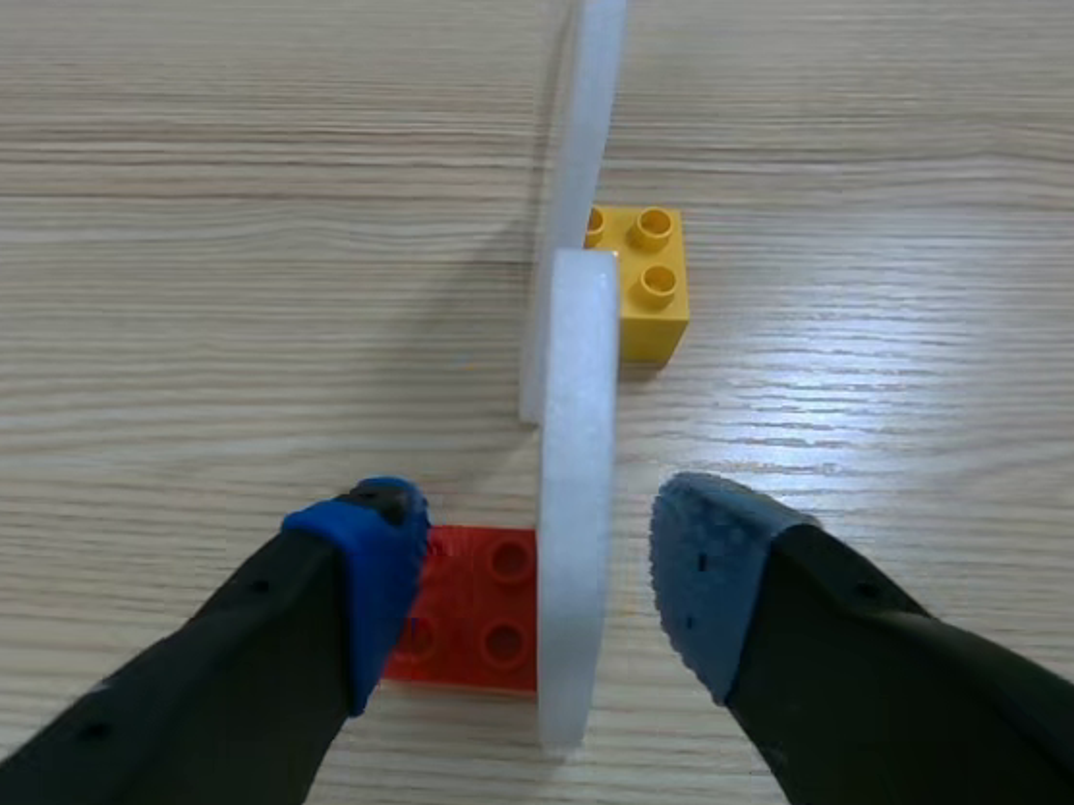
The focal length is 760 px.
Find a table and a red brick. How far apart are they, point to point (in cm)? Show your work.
Table: pixel (147, 232), depth ≈ 21.9 cm
Red brick: pixel (474, 618), depth ≈ 15.5 cm
Gap in the image plane ≈ 13.8 cm
Depth gap = 21.9 − 15.5 = 6.4 cm
Straight-line distance = √(gap in the image plane² + depth gap²) = √(13.8² + 6.4²) = 15.2 cm
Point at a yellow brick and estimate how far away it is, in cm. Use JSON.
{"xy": [638, 284], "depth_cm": 17.5}
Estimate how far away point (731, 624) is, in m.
0.119
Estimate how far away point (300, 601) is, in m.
0.099
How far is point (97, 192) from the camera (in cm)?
22.5
